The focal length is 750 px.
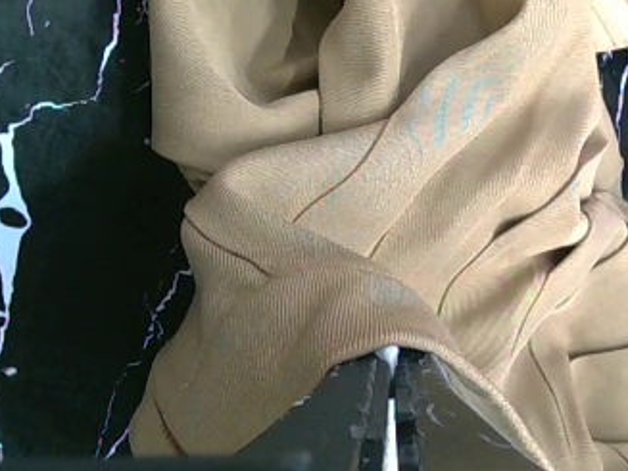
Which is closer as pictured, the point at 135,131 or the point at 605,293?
the point at 135,131

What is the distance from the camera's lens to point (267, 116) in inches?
8.24

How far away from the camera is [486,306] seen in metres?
0.27

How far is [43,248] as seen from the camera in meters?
0.20

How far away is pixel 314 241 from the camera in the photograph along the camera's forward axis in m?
0.16

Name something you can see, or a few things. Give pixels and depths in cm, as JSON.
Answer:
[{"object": "tan skirt", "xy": [404, 127], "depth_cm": 21.7}]

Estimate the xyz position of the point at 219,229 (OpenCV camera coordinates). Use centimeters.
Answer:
(-2.1, -0.1, 17.5)

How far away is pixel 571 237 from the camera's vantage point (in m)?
0.29

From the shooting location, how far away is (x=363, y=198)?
0.21 metres

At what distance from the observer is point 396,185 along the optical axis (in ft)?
0.71

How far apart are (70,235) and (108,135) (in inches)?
1.13

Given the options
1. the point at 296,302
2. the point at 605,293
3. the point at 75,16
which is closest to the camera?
the point at 296,302

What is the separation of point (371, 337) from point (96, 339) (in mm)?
109

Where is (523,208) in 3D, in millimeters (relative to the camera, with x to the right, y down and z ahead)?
(78, -10, 272)

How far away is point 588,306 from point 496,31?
170 millimetres

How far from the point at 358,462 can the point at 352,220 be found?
5.22 inches

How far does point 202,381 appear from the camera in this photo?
15.0cm

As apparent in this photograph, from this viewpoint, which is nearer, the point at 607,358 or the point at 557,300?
the point at 557,300
